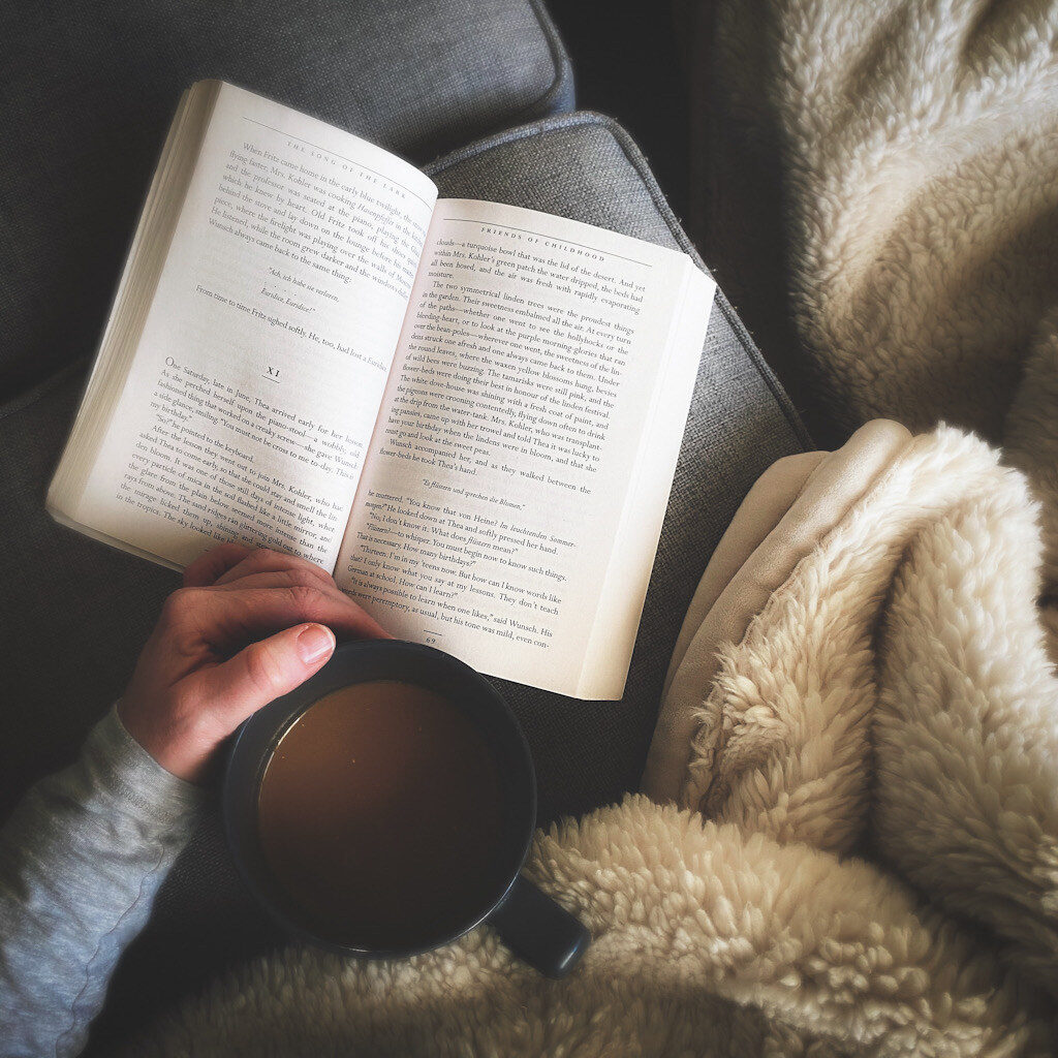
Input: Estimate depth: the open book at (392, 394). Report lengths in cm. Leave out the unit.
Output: 40.1
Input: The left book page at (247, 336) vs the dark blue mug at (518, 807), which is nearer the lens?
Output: dark blue mug
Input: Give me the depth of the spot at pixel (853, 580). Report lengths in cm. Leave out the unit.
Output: 36.9
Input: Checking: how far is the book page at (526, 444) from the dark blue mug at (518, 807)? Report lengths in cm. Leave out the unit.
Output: 14.9
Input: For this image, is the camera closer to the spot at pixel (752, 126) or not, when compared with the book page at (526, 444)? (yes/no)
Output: no
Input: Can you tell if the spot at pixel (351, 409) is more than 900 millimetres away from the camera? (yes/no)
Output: no
